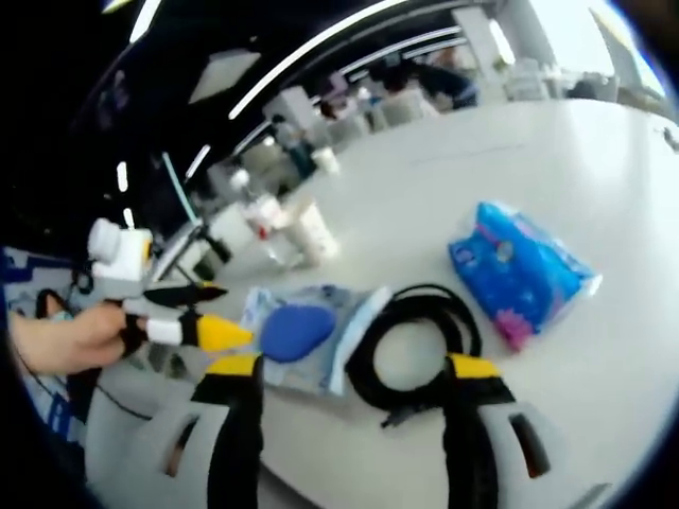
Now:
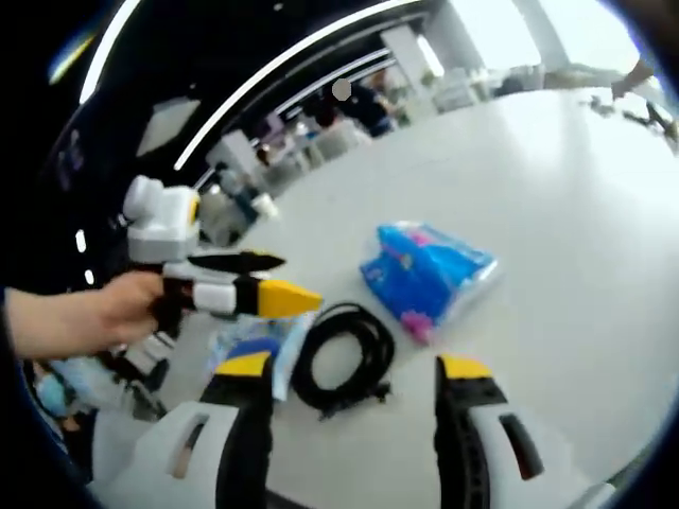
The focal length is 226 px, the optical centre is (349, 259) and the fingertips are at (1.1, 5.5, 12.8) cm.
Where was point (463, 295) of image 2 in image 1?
[567, 304]
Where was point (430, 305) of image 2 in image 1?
[530, 308]
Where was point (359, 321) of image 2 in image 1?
[443, 309]
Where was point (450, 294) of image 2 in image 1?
[552, 300]
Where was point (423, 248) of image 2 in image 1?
[529, 240]
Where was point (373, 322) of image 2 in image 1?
[460, 314]
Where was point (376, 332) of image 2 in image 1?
[460, 326]
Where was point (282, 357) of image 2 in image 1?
[347, 338]
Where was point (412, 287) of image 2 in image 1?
[509, 282]
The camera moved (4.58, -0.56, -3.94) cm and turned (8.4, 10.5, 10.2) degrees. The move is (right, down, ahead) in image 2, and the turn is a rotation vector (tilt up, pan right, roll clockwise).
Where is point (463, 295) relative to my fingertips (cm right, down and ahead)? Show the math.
In image 1: (567, 304)
Lens distortion: too large to triangulate
Estimated depth ≈ 18.3 cm
Right of the camera ≈ 10.2 cm
Down from the camera ≈ 3.2 cm
From the fingertips = (right, down, depth) - fingertips = (10.2, 3.2, 18.3) - (1.1, 5.5, 12.8) = (9.1, -2.3, 5.5) cm
Would closing now pinch that exact spot? no
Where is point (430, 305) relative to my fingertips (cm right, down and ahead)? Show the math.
In image 1: (530, 308)
Lens distortion: too large to triangulate
Estimated depth ≈ 18.0 cm
Right of the camera ≈ 6.8 cm
Down from the camera ≈ 3.9 cm
From the fingertips = (right, down, depth) - fingertips = (6.8, 3.9, 18.0) - (1.1, 5.5, 12.8) = (5.7, -1.6, 5.2) cm
Would closing now pinch that exact spot? no
